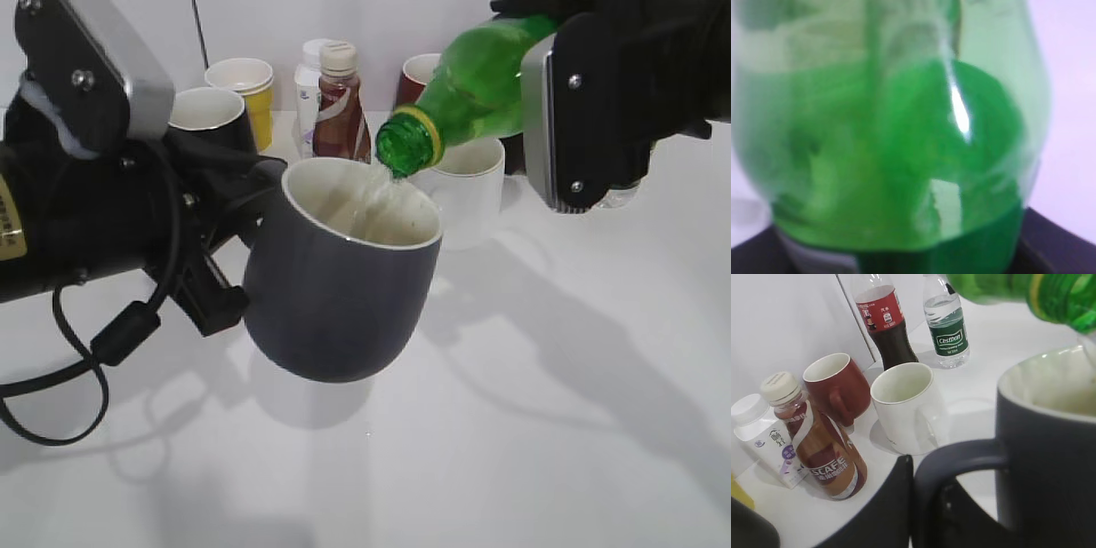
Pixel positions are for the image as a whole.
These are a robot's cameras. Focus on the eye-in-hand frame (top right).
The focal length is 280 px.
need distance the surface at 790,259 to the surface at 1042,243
Around 0.056 meters
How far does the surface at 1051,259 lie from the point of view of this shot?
Around 0.058 meters
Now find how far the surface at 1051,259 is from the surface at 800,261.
Around 0.053 meters
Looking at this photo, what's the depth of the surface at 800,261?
Around 0.060 meters
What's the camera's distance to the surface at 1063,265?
Around 0.055 meters
